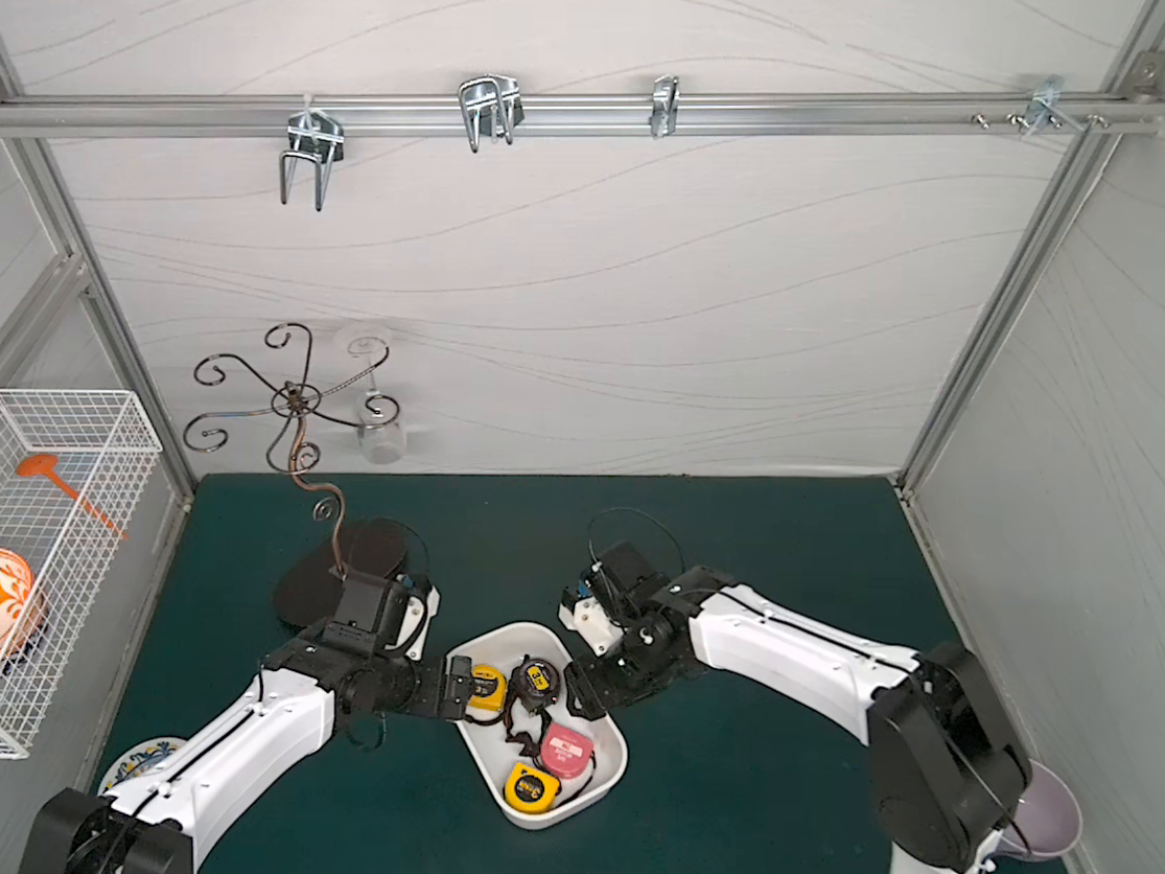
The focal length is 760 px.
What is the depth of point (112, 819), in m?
0.456
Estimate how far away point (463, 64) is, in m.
0.806
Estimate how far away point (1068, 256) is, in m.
0.937
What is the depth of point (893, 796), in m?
0.516
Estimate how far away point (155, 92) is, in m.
0.817
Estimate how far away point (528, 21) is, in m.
0.778
